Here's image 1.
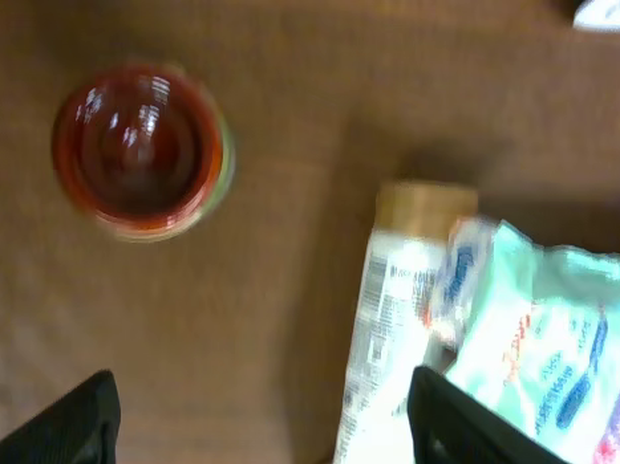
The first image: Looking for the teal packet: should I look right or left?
right
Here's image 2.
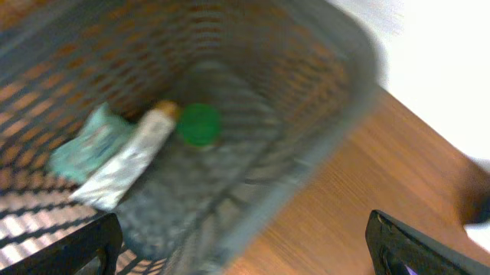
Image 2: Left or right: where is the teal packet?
left
